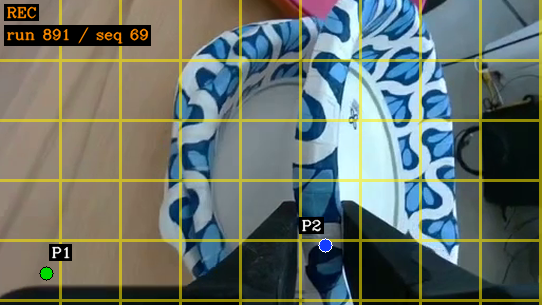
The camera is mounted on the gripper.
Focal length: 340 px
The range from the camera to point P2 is 0.09 m.
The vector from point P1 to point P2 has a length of 0.13 m.
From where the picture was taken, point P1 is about 0.15 m away.
